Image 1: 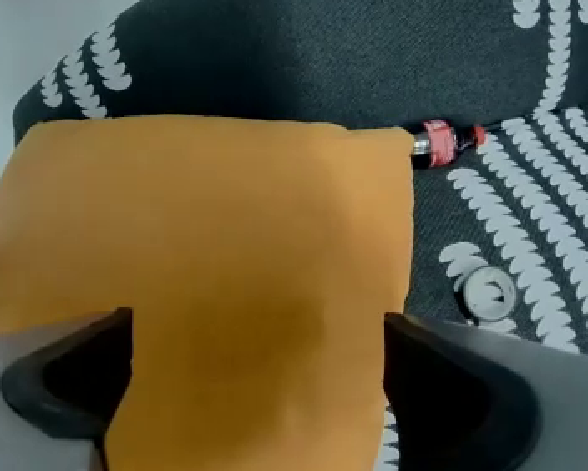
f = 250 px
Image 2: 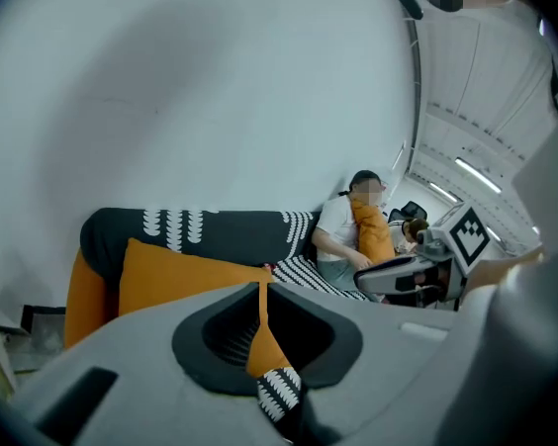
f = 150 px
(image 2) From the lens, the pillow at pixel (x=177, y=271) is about 33.3 centimeters away.
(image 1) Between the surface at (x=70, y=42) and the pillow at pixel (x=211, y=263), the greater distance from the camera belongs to the surface at (x=70, y=42).
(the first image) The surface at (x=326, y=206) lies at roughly 18.3 centimeters from the camera.
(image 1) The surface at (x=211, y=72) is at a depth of 24.2 centimeters.
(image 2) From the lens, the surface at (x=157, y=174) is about 31.5 centimeters away.
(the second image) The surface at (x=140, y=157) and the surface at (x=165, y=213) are 17.3 centimeters apart.
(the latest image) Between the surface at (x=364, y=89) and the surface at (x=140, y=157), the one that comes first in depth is the surface at (x=140, y=157).
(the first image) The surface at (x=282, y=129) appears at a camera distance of 20.2 centimeters.
